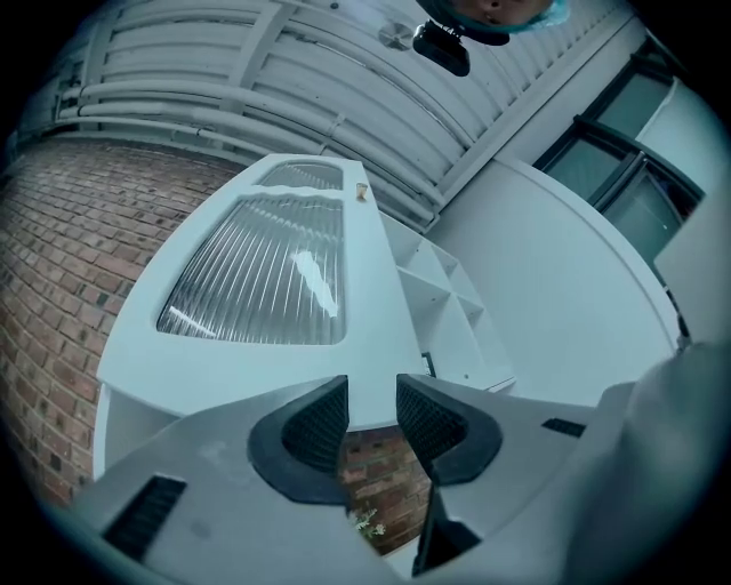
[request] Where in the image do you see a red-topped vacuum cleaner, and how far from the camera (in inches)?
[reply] I can't answer that: there isn't a red-topped vacuum cleaner in the photo.
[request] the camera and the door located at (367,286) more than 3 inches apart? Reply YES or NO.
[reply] YES
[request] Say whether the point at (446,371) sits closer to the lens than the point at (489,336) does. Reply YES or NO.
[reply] YES
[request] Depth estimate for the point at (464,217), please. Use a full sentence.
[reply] In this image, the depth of the point at (464,217) is roughly 50 inches.
